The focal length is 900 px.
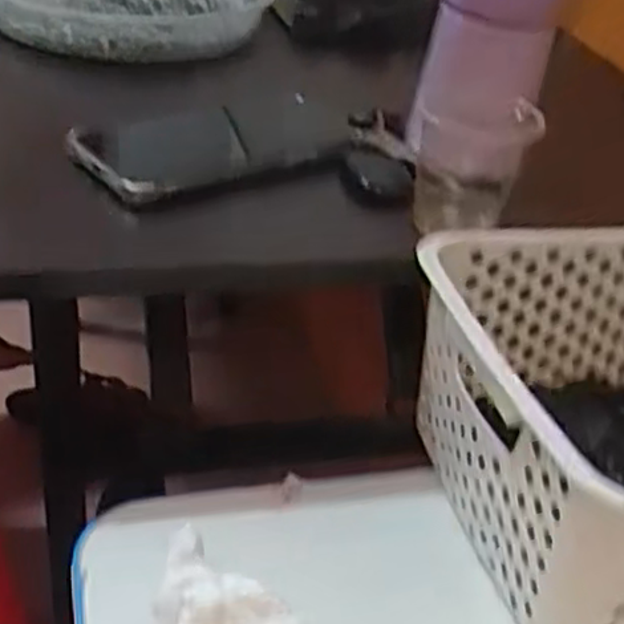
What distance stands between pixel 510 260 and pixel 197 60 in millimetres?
320

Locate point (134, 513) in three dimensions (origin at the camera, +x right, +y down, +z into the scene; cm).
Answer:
(-8.8, 9.9, 43.7)

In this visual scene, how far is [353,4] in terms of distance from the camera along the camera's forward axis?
799 mm

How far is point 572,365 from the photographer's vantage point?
53.9 centimetres

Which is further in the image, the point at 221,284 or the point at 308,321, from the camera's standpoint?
the point at 308,321

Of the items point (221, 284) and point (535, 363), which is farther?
point (535, 363)

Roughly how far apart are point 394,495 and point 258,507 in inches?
2.83

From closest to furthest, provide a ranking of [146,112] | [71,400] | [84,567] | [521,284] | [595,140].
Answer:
[84,567] < [521,284] < [146,112] < [595,140] < [71,400]

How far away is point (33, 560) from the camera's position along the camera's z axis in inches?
48.71

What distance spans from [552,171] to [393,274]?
0.40 metres

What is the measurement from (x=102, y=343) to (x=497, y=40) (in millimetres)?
1131

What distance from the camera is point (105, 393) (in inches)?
60.58

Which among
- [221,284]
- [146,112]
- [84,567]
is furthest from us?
[146,112]

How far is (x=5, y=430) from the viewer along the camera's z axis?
1.47 meters

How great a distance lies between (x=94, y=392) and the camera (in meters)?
1.53

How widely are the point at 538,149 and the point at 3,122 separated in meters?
0.44

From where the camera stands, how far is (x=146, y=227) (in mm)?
502

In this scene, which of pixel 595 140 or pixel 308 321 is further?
pixel 308 321

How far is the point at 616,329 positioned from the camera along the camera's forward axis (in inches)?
21.19

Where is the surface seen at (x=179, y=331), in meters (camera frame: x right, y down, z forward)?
(-0.239, 0.036, 1.631)

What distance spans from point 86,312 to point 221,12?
0.97 m

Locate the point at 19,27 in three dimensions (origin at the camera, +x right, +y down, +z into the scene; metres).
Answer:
(-0.213, -0.205, 0.676)

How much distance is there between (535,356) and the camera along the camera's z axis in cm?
52.8
